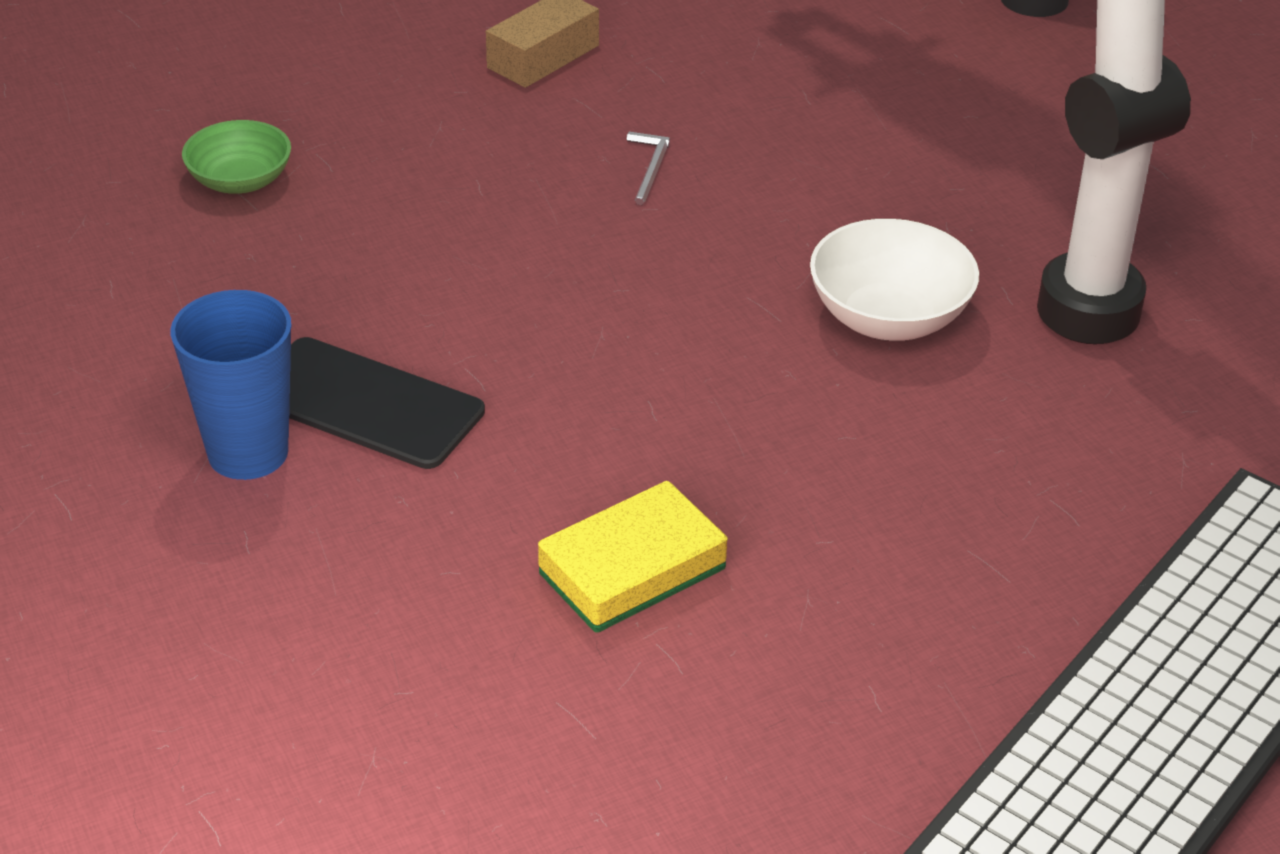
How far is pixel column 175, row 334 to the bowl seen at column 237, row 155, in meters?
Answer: 0.36 m
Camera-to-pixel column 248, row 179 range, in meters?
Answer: 1.69 m
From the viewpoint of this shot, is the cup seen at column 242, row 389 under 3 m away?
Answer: Yes
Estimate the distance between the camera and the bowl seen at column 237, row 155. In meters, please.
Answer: 1.75 m
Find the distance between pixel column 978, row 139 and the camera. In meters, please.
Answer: 1.79 m
